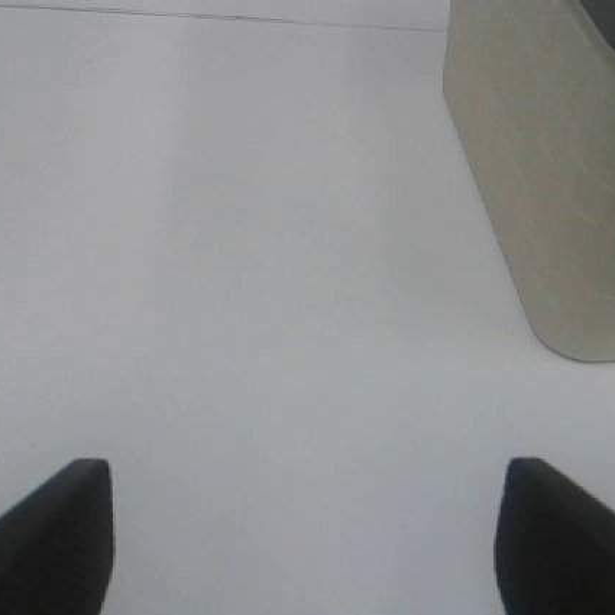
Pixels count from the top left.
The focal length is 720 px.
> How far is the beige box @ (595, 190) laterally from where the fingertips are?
right: 14.0 cm
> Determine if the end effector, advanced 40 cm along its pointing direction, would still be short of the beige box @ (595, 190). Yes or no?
no
